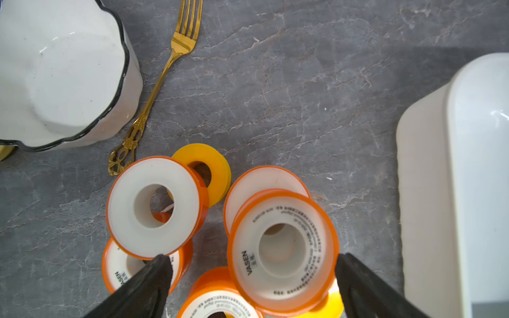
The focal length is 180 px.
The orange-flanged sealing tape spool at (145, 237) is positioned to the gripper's left.
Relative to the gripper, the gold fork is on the left.
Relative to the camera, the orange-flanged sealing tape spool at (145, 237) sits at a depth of 5.2 in.
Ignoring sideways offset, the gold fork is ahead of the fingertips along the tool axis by 6.7 in.
